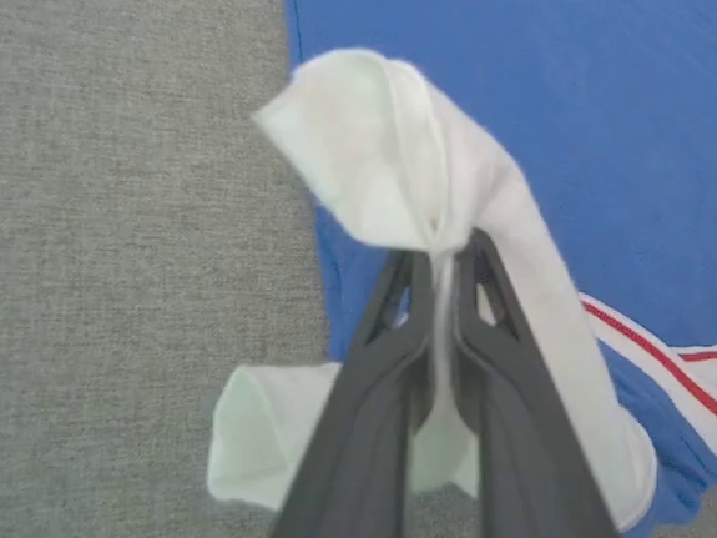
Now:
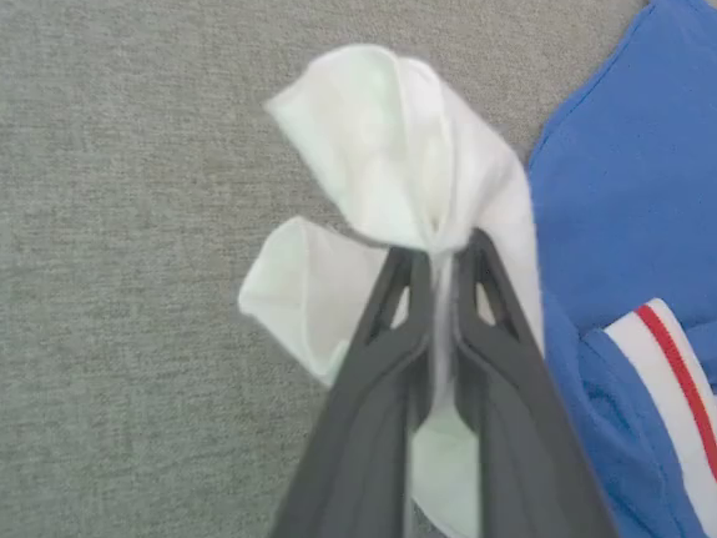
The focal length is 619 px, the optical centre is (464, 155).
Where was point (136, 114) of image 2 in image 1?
[270, 95]
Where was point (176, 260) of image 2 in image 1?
[300, 212]
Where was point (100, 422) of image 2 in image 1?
[241, 332]
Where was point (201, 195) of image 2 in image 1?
hidden
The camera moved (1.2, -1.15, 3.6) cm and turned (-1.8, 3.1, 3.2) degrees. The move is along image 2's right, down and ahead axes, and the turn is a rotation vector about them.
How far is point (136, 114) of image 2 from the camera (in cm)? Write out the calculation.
Match in image 1: (270, 95)
Lens distortion: small
Corrected for the turn = (270, 95) rotated by (1.8, -3.1, -3.2) degrees = (228, 86)
Disparity in x = 228 - 136 = 92 px
Pixels from centre = 228 - 464 = -236 px
Depth = (focal length * move right - pixels from centre * move ahead) / disparity = (619 * 1.2 - (-236) * 3.6) / 92 = (742.8 - (-849.6)) / 92 = 1592.4 / 92 = 17.3 cm
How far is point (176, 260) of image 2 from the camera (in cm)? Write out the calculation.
Match in image 1: (300, 212)
Lens distortion: small
Corrected for the turn = (300, 212) rotated by (1.8, -3.1, -3.2) degrees = (267, 203)
Disparity in x = 267 - 176 = 91 px
Pixels from centre = 267 - 464 = -197 px
Depth = (focal length * move right - pixels from centre * move ahead) / disparity = (619 * 1.2 - (-197) * 3.6) / 91 = (742.8 - (-709.2)) / 91 = 1452 / 91 = 16.0 cm
